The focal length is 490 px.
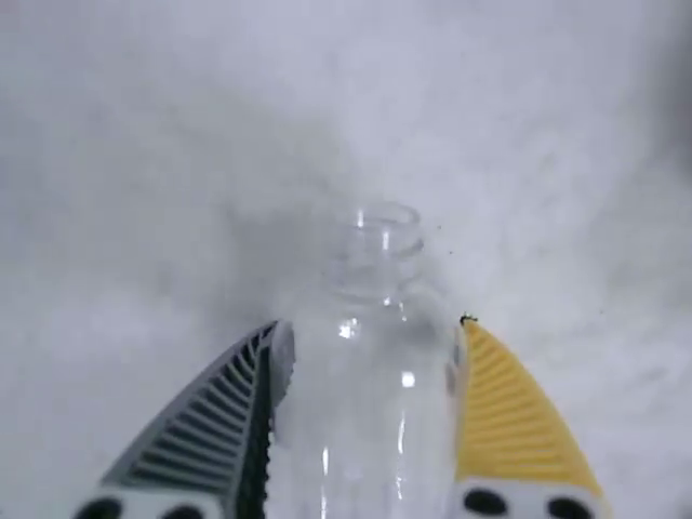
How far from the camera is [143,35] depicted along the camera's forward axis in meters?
0.112

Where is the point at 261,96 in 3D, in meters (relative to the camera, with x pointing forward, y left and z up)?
(0.116, 0.020, 0.040)

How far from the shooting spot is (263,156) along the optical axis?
0.120 m

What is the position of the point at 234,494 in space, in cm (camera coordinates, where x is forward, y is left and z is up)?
(8.2, 1.9, -3.9)

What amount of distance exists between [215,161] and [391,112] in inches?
1.75

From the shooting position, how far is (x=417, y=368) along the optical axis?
0.442ft

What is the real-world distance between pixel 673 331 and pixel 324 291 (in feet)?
0.317

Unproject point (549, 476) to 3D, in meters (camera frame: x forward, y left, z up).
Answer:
(0.085, -0.035, -0.037)

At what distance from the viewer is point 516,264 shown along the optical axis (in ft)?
0.423

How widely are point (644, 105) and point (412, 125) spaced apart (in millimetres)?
56

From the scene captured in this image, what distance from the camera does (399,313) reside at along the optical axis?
0.132m

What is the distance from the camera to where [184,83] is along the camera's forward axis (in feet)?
0.377

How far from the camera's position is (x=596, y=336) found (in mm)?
135

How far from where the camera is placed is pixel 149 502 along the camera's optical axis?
3.05 inches

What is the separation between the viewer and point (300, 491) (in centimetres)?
14.7

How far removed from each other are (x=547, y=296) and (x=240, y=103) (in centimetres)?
9.3

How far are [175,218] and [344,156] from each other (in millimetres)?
46
